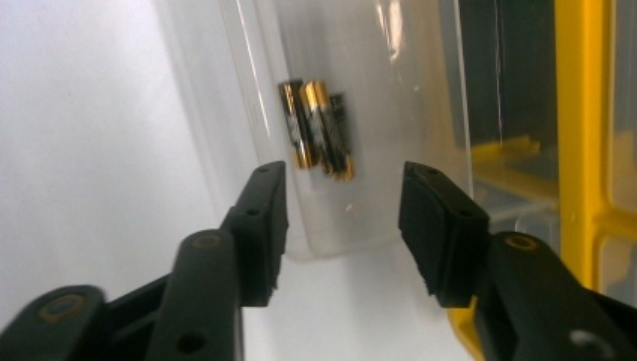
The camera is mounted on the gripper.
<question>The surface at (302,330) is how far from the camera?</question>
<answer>25.2 cm.</answer>
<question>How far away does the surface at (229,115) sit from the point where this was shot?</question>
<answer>20.7 cm.</answer>
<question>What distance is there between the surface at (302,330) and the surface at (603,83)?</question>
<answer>23.3 cm.</answer>
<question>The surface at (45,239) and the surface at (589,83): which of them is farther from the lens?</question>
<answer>The surface at (45,239).</answer>
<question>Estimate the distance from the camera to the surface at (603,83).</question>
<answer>10.5 cm.</answer>
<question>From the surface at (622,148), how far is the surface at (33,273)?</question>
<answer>31.0 cm.</answer>
